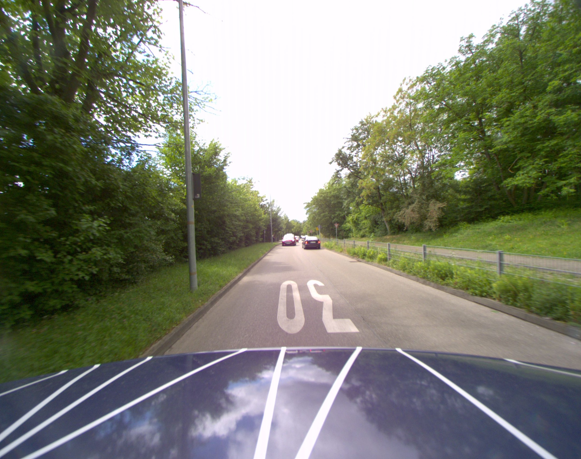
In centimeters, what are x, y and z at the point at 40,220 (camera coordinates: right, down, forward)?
(-348, -13, 300)

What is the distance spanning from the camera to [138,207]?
18.1 ft

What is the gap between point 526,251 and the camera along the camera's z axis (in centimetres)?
1105

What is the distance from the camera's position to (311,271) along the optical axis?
992cm

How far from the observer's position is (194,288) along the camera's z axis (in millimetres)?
5303

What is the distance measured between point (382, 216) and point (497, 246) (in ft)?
54.4

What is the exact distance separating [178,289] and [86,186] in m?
3.28

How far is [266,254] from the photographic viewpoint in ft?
57.0

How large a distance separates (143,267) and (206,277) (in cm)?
192

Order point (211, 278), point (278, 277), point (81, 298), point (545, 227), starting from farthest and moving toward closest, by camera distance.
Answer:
point (545, 227), point (278, 277), point (211, 278), point (81, 298)

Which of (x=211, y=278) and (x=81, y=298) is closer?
(x=81, y=298)

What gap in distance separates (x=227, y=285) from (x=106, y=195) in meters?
3.84

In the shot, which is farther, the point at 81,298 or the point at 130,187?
the point at 130,187

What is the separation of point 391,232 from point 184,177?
2655cm

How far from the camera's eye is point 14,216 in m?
3.20

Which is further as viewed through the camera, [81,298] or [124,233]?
[124,233]

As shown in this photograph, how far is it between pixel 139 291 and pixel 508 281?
28.1ft

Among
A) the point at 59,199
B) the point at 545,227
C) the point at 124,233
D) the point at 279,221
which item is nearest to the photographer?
the point at 59,199

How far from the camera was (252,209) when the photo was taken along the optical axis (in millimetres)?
24412

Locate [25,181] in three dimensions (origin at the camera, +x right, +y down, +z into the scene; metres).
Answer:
(-3.33, -0.60, 2.72)

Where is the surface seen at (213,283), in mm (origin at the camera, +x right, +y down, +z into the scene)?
(-2332, 1645, 6655)

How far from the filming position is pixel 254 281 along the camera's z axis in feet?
26.3

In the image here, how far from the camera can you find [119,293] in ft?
18.2
